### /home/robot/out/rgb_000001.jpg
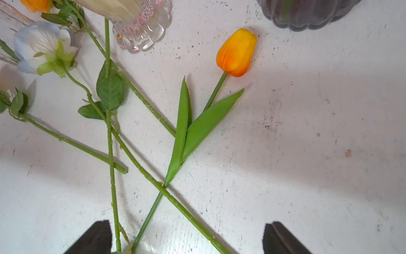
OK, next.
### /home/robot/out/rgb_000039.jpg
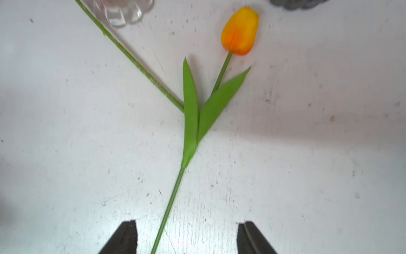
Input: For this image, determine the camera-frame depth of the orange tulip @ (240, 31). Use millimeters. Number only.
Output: 201
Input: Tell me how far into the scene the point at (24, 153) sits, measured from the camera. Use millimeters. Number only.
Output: 238
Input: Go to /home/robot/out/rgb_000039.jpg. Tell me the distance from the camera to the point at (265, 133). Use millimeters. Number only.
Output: 224
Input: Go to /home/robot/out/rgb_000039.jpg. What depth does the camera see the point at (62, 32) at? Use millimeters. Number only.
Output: 241
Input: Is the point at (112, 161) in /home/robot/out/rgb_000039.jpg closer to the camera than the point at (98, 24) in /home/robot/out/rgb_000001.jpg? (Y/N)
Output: Y
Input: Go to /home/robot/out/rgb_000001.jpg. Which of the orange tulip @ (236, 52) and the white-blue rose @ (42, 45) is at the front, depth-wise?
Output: orange tulip
